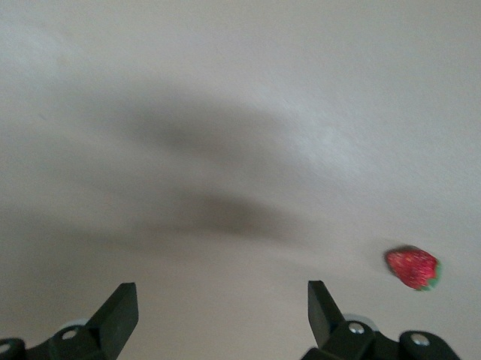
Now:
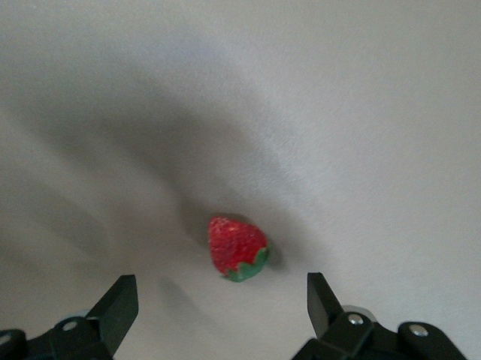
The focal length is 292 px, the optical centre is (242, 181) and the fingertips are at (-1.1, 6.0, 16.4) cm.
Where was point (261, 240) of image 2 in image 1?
[433, 260]
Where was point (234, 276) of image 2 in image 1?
[425, 288]
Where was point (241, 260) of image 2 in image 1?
[427, 278]
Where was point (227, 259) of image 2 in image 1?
[415, 279]
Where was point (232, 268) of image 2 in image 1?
[422, 284]
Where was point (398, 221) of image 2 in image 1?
out of view
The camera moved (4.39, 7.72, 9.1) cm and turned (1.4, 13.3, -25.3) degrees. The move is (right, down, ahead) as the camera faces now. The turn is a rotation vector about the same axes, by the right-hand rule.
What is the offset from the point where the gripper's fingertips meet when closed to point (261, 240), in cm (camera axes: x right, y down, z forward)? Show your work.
In image 1: (433, 260)
Lens distortion: small
With the camera's turn undone = (433, 260) rotated by (-1.4, -13.3, 25.3) degrees = (304, 313)
Shift in y = 313 - 240 = 73 px
Pixels from centre = 313 - 181 = 132 px
Depth = (focal length * move down - pixels from centre * move ahead) / shift = (292 * 7.72 - 132 * 9.1) / 73 = (2254.24 - 1201.2) / 73 = 1053.04 / 73 = 14.4 cm
Right of the camera = (x - centre x) * depth / focal length = (261 - 242) * 14.4 / 292 = 0.9 cm
Down from the camera = (y - centre y) * depth / focal length = (240 - 181) * 14.4 / 292 = 2.9 cm
Offset = (right, down, depth) - fingertips = (0.9, 2.9, 14.4) - (-1.1, 6.0, 16.4) = (2.0, -3.1, -2.0) cm
If I closed now, would that point be between the fingertips? no
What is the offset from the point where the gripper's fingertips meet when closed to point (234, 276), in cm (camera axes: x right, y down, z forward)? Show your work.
In image 1: (425, 288)
Lens distortion: small
With the camera's turn undone = (425, 288) rotated by (-1.4, -13.3, 25.3) degrees = (287, 335)
Shift in y = 335 - 276 = 59 px
Pixels from centre = 335 - 181 = 154 px
Depth = (focal length * move down - pixels from centre * move ahead) / shift = (292 * 7.72 - 154 * 9.1) / 59 = (2254.24 - 1401.4) / 59 = 852.84 / 59 = 14.5 cm
Right of the camera = (x - centre x) * depth / focal length = (234 - 242) * 14.5 / 292 = -0.4 cm
Down from the camera = (y - centre y) * depth / focal length = (276 - 181) * 14.5 / 292 = 4.7 cm
Offset = (right, down, depth) - fingertips = (-0.4, 4.7, 14.5) - (-1.1, 6.0, 16.4) = (0.7, -1.3, -1.9) cm
If I closed now, would that point be between the fingertips? maybe
